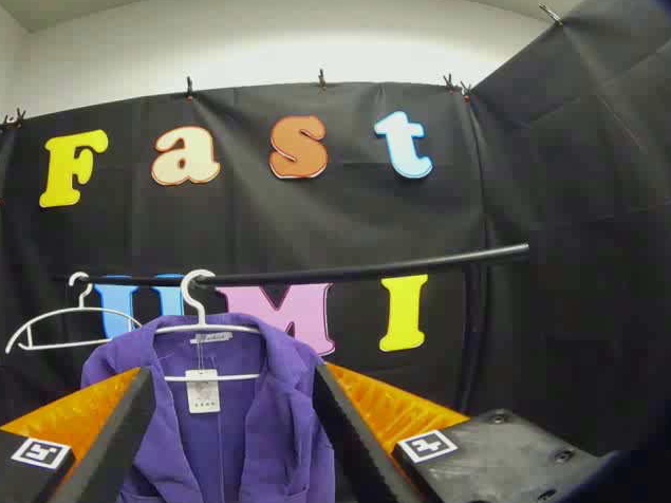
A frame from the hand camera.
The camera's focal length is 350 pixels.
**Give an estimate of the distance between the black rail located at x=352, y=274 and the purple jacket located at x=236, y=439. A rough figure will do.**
Best guess: 37 centimetres.

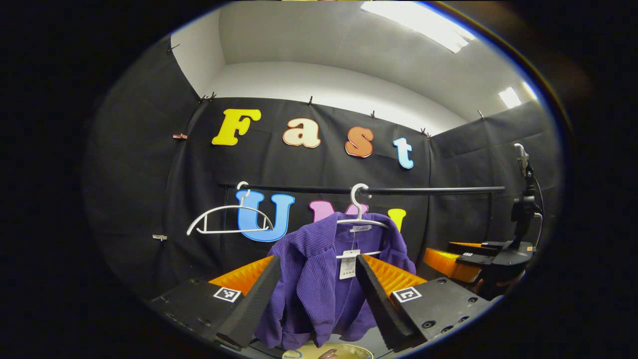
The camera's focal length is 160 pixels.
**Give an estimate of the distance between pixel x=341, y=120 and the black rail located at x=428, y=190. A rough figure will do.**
Best guess: 93 centimetres.

